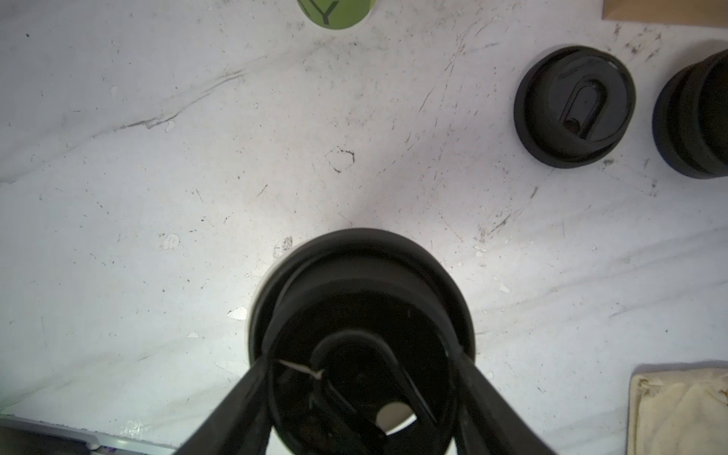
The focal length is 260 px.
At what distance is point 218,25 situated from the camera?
21.6cm

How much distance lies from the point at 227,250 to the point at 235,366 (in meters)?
0.098

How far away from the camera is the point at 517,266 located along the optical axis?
0.721 feet

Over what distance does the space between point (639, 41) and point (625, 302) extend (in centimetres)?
20.5

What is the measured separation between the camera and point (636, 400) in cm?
21.8

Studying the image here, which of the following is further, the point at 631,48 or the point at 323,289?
the point at 631,48

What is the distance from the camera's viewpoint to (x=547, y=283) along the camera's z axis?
0.220m

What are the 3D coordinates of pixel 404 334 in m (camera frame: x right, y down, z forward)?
(0.014, 0.034, 0.082)

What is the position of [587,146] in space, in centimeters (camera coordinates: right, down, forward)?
(17.4, -5.3, 19.5)

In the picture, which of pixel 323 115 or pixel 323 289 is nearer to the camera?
pixel 323 289

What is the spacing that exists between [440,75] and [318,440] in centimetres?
23.7

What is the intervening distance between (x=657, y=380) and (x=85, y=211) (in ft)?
1.659

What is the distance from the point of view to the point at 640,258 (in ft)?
0.715

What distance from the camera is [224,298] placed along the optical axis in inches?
8.90

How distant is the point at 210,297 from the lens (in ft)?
0.742

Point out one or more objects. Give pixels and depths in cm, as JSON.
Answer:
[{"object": "black lid", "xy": [355, 283], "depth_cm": 7.9}]

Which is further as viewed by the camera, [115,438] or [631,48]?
[115,438]

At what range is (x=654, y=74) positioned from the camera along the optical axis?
0.213 metres
